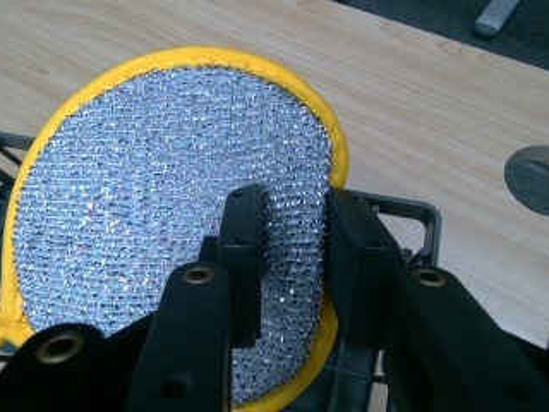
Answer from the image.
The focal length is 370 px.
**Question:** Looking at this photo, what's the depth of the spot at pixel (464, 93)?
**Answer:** The depth is 26.7 centimeters.

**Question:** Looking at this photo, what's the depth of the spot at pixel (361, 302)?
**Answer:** The depth is 7.7 centimeters.

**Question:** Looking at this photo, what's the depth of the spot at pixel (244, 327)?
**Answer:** The depth is 7.6 centimeters.

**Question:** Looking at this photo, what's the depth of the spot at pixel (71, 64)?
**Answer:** The depth is 31.0 centimeters.

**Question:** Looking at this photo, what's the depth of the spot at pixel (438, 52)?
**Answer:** The depth is 28.5 centimeters.

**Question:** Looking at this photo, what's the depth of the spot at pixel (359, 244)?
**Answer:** The depth is 7.5 centimeters.

